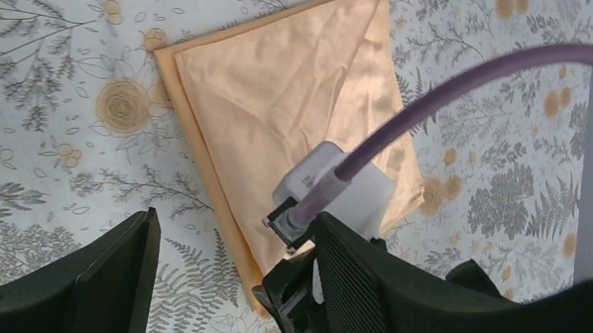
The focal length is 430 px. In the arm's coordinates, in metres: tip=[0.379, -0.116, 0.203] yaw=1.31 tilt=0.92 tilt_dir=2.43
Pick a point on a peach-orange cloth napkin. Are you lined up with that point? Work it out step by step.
Peach-orange cloth napkin: at (280, 83)
Where the gripper would land if it went straight down: (108, 170)
Gap right in the image ≈ 0.147 m
Gap up in the image ≈ 0.071 m
Image right, in the arm's axes = (cos(yaw), sin(yaw)) = (cos(1.31), sin(1.31)) = (0.258, 0.966)
Image up, in the arm's axes = (-sin(yaw), cos(yaw)) = (-0.966, 0.258)
Move = gap right · image right + gap up · image up = 0.147 · (0.258, 0.966) + 0.071 · (-0.966, 0.258) = (-0.031, 0.160) m
New position = tip + move = (0.379, -0.116) + (-0.031, 0.160) = (0.348, 0.044) m
Length of the move = √((-0.031)² + 0.160²) = 0.163 m
Lined up (within 0.02 m)? 0.163 ≥ 0.02, so no
